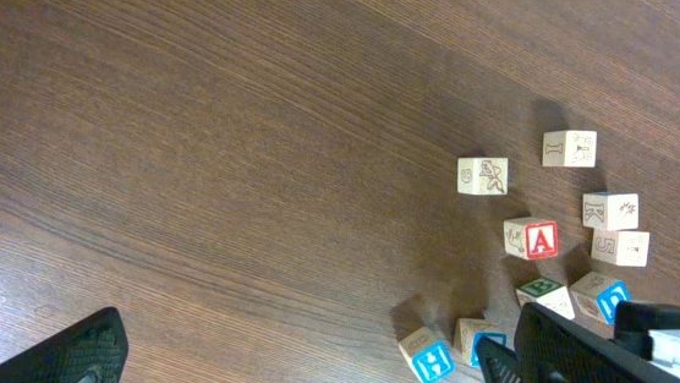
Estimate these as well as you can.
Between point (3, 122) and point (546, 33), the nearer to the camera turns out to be point (3, 122).
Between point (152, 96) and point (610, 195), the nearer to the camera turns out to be point (152, 96).
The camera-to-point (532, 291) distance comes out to 36 centimetres.
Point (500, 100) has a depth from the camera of 36 centimetres.
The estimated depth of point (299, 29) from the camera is 32 centimetres.
